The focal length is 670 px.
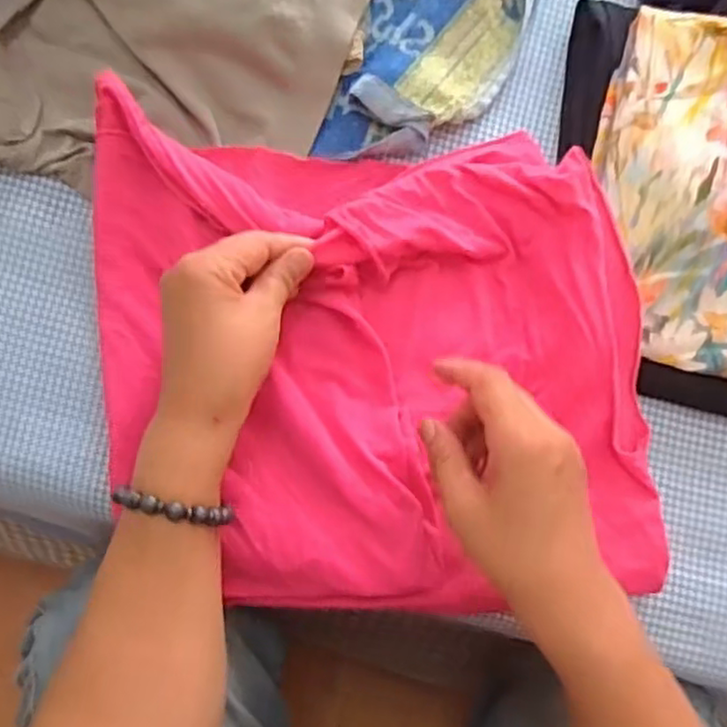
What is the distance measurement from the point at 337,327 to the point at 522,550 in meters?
0.173

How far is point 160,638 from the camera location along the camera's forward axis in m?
0.303

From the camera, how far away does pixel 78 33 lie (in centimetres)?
42.6

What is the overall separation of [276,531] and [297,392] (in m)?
0.084

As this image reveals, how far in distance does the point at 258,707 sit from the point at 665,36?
485 mm

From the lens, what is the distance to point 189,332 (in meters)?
0.337

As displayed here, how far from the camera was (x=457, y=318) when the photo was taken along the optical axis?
437 millimetres

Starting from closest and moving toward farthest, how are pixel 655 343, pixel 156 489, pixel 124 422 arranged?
1. pixel 156 489
2. pixel 124 422
3. pixel 655 343

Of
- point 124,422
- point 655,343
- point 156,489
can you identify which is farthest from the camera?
point 655,343

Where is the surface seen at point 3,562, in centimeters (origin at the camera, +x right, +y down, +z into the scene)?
(-47.2, 26.3, 80.9)

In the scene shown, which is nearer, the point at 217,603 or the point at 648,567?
the point at 217,603

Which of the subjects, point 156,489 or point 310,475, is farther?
point 310,475

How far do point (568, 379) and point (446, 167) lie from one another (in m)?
0.150

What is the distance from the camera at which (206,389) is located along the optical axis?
33.3 centimetres

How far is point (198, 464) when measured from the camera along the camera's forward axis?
12.91 inches

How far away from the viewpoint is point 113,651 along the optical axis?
290 millimetres

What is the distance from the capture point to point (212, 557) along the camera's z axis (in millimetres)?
338

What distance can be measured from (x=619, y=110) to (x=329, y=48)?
18.0 centimetres

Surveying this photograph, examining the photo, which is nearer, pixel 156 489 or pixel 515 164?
pixel 156 489

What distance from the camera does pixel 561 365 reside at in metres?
0.417

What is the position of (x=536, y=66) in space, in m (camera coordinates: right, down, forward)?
(0.114, -0.194, 0.493)

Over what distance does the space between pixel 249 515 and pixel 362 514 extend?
67 mm

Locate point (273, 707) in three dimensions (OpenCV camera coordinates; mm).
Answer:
(-63, 237, 425)
